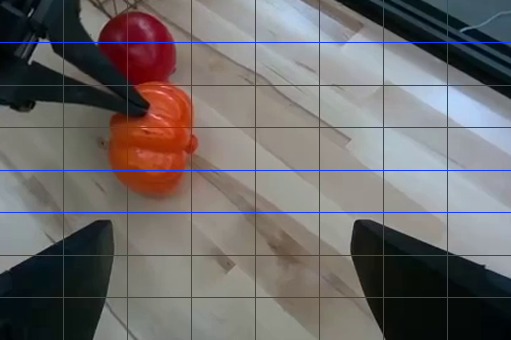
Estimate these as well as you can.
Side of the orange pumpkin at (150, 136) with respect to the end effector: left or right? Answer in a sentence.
I'd say left.
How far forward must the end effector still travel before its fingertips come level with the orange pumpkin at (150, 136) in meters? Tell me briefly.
Looks like 0.169 metres.
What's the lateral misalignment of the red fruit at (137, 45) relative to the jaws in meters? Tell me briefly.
Around 0.067 metres to the left.
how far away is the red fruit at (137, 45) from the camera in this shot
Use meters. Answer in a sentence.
I'd say 0.326 metres.
